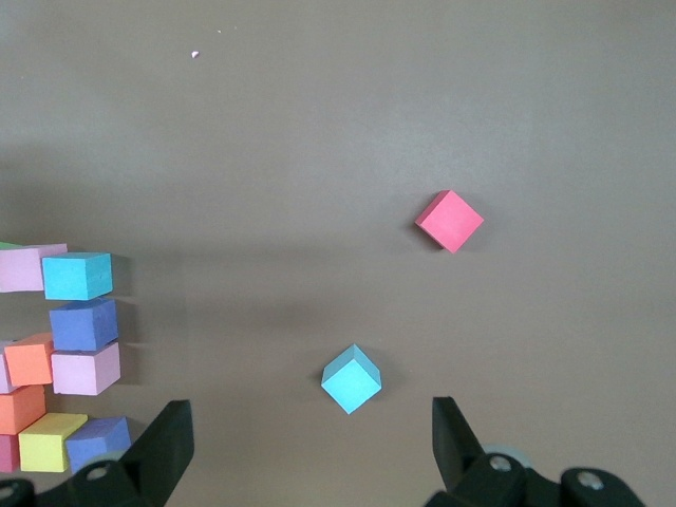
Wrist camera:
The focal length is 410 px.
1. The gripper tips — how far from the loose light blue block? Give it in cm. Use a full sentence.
Measured from the fingertips, the loose light blue block is 41.6cm away.
